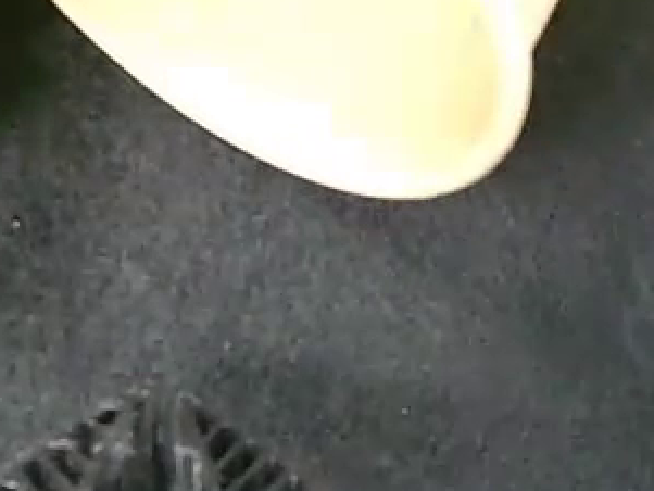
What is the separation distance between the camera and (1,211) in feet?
0.52

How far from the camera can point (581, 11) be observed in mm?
171

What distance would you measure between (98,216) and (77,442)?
5.1 centimetres

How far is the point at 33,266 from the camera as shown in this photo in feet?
0.52

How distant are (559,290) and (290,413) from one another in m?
0.05

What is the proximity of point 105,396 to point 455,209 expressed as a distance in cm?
6.4

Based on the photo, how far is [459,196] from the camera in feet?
0.54

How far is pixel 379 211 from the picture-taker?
0.538 feet

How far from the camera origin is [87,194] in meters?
0.16

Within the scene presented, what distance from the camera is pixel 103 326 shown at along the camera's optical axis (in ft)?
0.51

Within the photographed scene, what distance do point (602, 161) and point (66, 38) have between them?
91mm

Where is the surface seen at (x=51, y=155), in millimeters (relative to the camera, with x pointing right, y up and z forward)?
(-46, 15, 160)

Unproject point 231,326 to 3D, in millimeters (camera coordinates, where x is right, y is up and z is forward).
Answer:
(-15, -13, 157)

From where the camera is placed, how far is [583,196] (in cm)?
16.7

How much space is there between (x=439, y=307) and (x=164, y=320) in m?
0.04

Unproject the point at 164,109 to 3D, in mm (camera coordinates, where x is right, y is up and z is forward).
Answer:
(-27, 23, 163)

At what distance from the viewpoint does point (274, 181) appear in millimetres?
163

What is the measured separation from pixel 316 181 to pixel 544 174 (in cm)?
3.7
